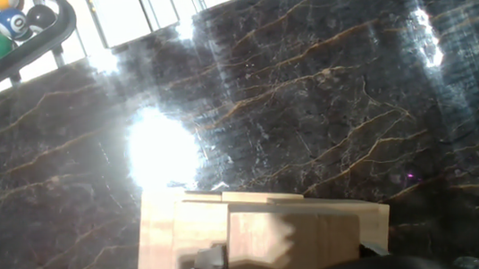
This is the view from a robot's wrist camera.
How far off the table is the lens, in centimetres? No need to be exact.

It's 36 cm up.

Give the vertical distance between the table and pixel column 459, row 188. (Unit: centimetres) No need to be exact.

It's 0 cm up.

